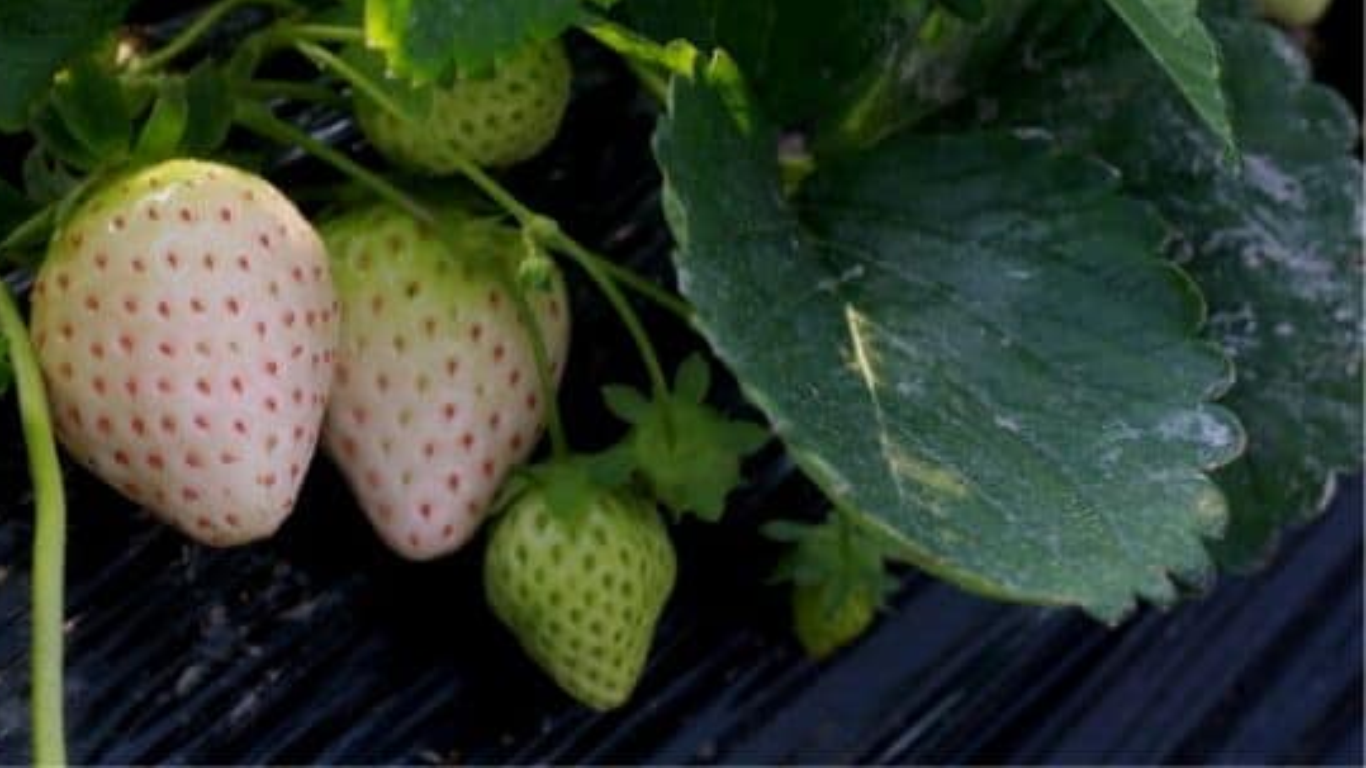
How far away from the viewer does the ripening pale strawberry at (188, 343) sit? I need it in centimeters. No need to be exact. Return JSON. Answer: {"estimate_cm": 39}
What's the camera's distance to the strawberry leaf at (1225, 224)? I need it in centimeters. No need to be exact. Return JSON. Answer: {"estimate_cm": 46}
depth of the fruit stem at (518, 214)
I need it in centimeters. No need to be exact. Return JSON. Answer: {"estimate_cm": 41}
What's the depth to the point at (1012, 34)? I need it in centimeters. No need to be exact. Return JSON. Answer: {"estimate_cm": 47}
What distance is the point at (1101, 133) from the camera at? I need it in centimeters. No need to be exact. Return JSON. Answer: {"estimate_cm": 46}
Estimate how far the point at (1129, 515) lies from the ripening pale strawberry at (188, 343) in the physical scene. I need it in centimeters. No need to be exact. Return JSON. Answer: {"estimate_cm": 10}
